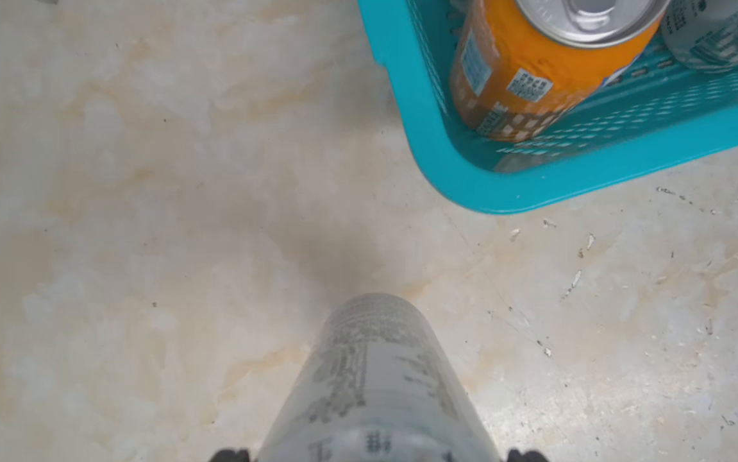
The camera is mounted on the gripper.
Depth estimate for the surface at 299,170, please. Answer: 25.4 cm
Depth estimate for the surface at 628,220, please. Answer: 24.4 cm
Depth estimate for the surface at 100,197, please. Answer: 26.1 cm
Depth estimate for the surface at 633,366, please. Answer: 24.5 cm
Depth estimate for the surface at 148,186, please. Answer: 25.9 cm
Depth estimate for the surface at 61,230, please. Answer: 26.2 cm
